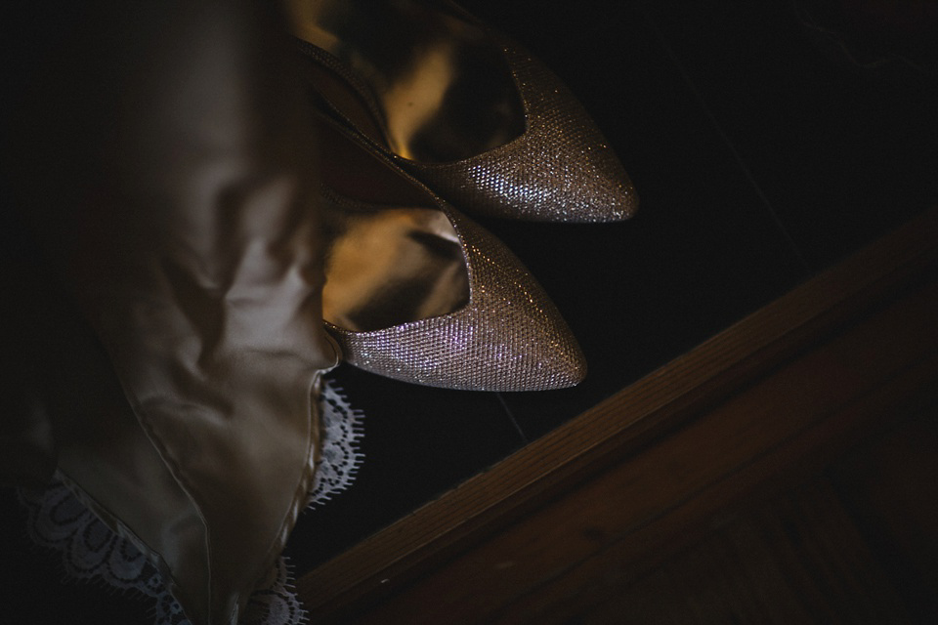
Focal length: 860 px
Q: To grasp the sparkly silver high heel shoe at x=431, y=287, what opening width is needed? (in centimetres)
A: around 6.8 cm
